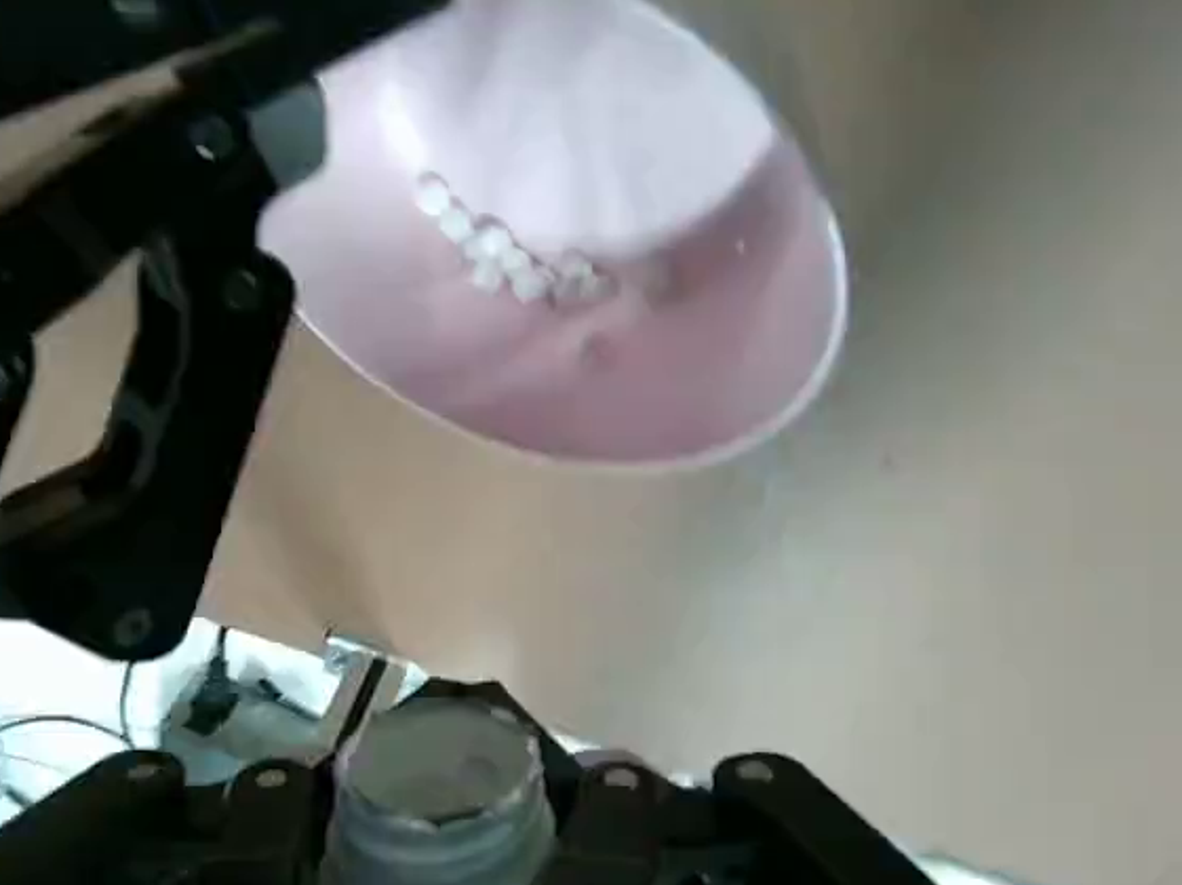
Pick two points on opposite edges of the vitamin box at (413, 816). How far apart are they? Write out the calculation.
Physical size: about 2.7 cm
Endpoints: (331, 816), (553, 816)
Apparent size = 553 - 331 = 222 px
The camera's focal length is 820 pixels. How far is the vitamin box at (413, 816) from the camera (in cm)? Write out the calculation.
Distance = focal length * physical size / apparent size = 820 * 2.7 / 222 = 10.0 cm
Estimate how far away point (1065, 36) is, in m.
0.286
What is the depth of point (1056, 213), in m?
0.319
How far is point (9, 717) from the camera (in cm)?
76.2
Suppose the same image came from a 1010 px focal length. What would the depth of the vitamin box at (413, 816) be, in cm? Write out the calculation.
Distance = focal length * physical size / apparent size = 1010 * 2.7 / 222 = 12.3 cm
